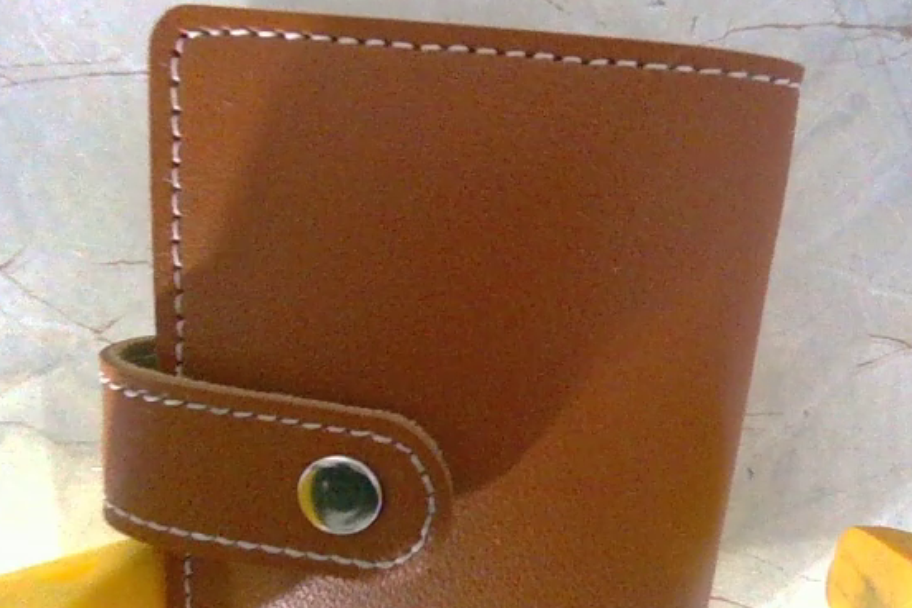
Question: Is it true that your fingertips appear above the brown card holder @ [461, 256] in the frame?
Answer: No.

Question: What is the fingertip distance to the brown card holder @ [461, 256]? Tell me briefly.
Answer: Measured from the fingertips, the brown card holder @ [461, 256] is 4.8cm away.

